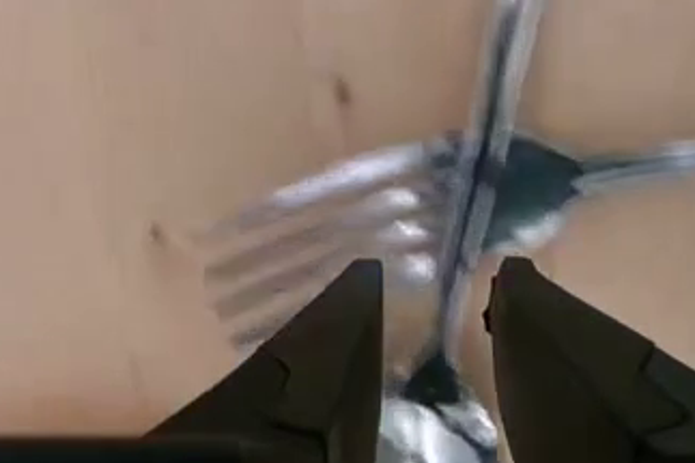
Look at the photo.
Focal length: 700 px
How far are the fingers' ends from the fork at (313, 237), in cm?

4 cm

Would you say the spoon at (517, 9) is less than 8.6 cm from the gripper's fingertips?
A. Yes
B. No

A

